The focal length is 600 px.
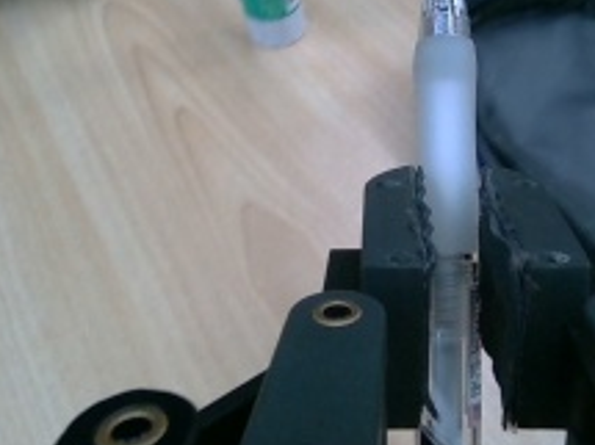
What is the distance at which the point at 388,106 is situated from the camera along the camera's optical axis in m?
0.234

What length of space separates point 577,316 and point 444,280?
2.3 centimetres

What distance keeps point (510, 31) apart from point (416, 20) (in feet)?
0.162

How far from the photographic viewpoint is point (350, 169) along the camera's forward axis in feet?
0.718

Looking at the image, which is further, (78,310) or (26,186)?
(26,186)

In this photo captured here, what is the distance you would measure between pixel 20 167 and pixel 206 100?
72 mm

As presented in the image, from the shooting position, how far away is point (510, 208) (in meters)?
0.084

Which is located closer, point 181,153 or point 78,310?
point 78,310

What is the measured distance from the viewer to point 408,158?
217 mm

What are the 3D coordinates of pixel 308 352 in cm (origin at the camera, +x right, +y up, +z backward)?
(0.1, -1.3, -6.4)

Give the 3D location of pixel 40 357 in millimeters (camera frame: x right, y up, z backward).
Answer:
(-75, -40, -198)

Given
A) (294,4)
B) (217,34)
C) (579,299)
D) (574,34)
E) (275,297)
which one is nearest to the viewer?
(579,299)

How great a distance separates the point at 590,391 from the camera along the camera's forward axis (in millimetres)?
67

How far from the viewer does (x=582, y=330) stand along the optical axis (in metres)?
0.067

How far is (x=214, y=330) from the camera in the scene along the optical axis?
193mm

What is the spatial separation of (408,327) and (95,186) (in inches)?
7.16

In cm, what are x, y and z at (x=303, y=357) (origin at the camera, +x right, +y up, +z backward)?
(0.1, -1.4, -6.4)

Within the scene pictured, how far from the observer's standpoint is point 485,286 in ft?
0.281

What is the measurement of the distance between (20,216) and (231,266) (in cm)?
8.2

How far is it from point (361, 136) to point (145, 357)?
0.348 feet

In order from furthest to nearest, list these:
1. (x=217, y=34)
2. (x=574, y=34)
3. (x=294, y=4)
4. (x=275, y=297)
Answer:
(x=217, y=34)
(x=294, y=4)
(x=574, y=34)
(x=275, y=297)

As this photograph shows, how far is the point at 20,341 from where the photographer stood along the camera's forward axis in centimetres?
20.2

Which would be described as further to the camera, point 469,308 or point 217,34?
point 217,34
